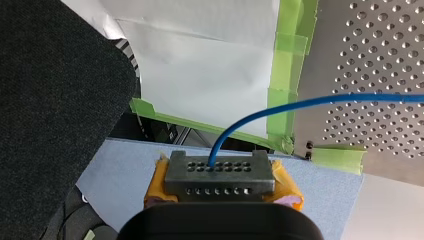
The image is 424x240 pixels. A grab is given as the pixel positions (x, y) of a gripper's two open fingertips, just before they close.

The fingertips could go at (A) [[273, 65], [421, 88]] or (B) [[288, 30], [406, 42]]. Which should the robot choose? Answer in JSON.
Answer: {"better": "A", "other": "misses"}

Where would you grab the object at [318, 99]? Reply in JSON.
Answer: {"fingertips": [[291, 75], [398, 81]]}

